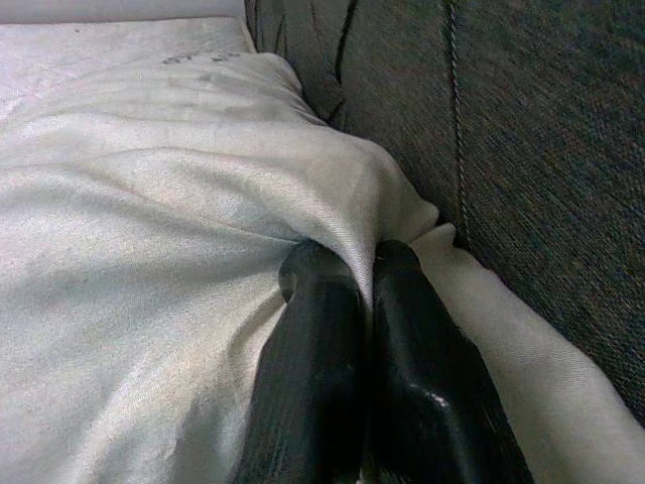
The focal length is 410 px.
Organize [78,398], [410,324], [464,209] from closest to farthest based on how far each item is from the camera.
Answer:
[410,324] < [78,398] < [464,209]

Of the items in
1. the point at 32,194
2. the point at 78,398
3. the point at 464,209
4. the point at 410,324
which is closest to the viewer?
the point at 410,324

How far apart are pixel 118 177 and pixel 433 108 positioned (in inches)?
4.31

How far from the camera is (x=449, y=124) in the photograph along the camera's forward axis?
143mm

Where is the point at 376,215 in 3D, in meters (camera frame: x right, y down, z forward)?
(0.013, -0.005, 0.096)

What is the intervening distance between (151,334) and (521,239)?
10.0 cm

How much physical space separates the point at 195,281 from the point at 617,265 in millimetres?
96

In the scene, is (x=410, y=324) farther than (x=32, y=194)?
No

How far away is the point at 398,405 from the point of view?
59 millimetres

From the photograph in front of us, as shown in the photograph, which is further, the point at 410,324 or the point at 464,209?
the point at 464,209

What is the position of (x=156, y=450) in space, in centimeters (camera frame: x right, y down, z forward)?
(-3.0, 3.9, 7.6)

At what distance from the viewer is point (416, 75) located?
0.16 m

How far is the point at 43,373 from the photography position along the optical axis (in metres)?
0.09

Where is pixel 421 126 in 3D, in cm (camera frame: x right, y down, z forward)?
(4.0, -4.4, 16.4)

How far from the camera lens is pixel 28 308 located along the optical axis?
9.7cm

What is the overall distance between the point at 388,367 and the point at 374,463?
0.054ft

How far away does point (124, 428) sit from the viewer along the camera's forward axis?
0.264ft

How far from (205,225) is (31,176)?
2.05 inches

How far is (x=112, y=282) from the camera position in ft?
0.32

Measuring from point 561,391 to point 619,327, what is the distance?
0.02m

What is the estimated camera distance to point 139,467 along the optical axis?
0.07m

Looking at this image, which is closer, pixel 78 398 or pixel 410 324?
pixel 410 324

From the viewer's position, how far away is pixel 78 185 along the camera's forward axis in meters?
0.11
